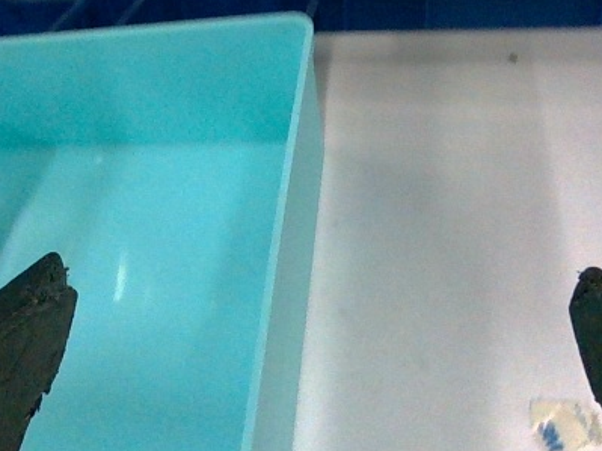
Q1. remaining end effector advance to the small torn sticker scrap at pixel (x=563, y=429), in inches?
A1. Looking down the gripper's axis, the fingertips are behind the small torn sticker scrap at pixel (x=563, y=429) by 3.6 inches.

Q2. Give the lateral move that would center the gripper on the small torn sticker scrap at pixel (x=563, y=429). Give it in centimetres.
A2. The left/right gap between the gripper fingers and the small torn sticker scrap at pixel (x=563, y=429) measures 12.2 centimetres right.

